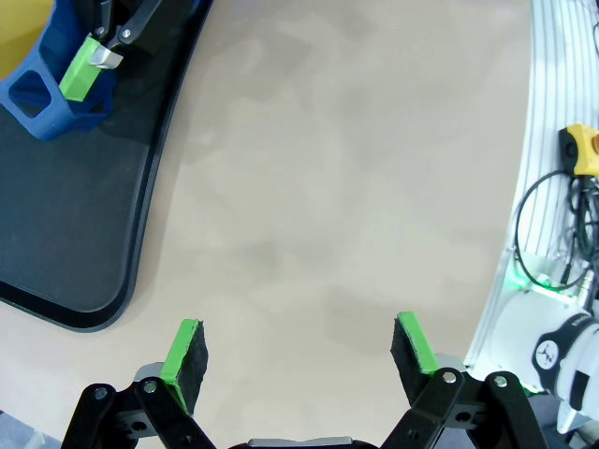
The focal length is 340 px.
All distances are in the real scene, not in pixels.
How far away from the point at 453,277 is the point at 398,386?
0.377ft

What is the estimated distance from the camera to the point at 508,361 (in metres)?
0.410

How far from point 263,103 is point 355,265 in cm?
14.6

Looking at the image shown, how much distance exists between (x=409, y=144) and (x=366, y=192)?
2.18 inches

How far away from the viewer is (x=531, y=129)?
0.423m

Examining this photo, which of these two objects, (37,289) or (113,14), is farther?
(37,289)

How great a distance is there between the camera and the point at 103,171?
0.233 metres

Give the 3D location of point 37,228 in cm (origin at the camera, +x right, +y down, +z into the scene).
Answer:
(-22.2, -0.2, 22.9)

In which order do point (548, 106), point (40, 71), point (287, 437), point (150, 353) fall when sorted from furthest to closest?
point (548, 106)
point (287, 437)
point (150, 353)
point (40, 71)

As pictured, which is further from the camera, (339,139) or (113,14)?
(339,139)

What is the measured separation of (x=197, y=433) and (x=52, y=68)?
18.3cm

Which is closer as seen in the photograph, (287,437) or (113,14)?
(113,14)

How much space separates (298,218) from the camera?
258mm

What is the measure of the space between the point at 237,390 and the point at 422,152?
25.7 cm

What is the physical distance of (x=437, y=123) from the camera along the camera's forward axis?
264mm

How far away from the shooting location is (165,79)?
9.09 inches

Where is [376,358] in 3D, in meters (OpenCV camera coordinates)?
(0.070, 0.113, 0.281)

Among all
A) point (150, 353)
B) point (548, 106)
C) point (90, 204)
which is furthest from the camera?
point (548, 106)

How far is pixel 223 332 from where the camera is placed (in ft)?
0.856

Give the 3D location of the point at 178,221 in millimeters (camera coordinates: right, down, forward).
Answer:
(-91, -7, 247)

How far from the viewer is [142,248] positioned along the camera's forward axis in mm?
246

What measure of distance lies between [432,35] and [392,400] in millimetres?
344

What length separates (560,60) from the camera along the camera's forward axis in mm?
420
